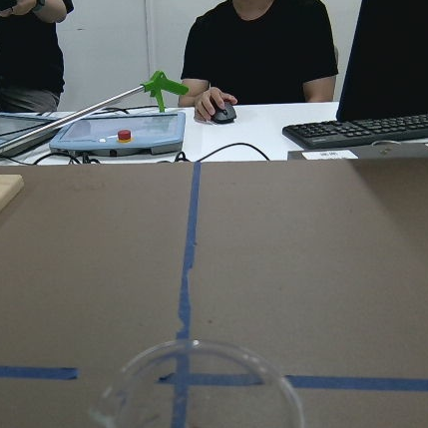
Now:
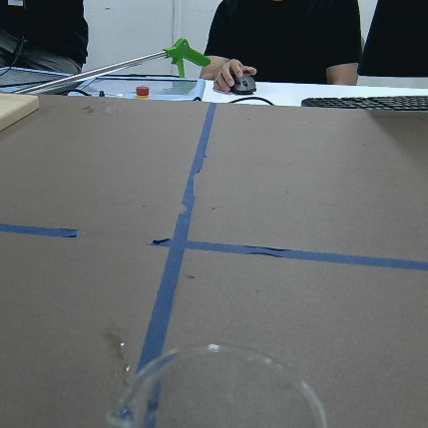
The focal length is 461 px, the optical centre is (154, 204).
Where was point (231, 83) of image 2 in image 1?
[212, 112]
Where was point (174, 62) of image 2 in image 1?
[152, 95]
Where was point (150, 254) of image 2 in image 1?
[152, 397]
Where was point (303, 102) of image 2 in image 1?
[285, 131]
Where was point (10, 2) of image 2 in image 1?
out of view
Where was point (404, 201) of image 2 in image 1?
[395, 290]
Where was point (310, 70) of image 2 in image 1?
[288, 87]
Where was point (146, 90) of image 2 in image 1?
[128, 134]
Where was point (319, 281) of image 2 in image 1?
[322, 420]
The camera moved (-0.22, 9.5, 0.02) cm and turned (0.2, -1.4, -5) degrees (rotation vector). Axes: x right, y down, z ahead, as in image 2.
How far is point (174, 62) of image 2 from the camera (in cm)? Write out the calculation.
Same point in image 1: (152, 95)
Lens distortion: small
With the camera's turn undone = (152, 95) rotated by (-0.2, 1.4, 5) degrees = (173, 97)
Disparity in y = 97 - 62 = 35 px
Pixels from centre = 97 - 204 = -107 px
Depth = (focal length × move down - pixels from centre × move ahead) / disparity = (461 × 9.5 - (-107) × 0.02) / 35 = (4379.5 - (-2.14)) / 35 = 4381.64 / 35 = 125.2 cm
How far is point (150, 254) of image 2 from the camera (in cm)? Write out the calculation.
Same point in image 1: (152, 397)
Lens distortion: small
With the camera's turn undone = (152, 397) rotated by (-0.2, 1.4, 5) degrees = (146, 398)
Disparity in y = 398 - 254 = 144 px
Pixels from centre = 398 - 204 = 194 px
Depth = (focal length × move down - pixels from centre × move ahead) / disparity = (461 × 9.5 - 194 × 0.02) / 144 = (4379.5 - 3.88) / 144 = 4375.62 / 144 = 30.4 cm
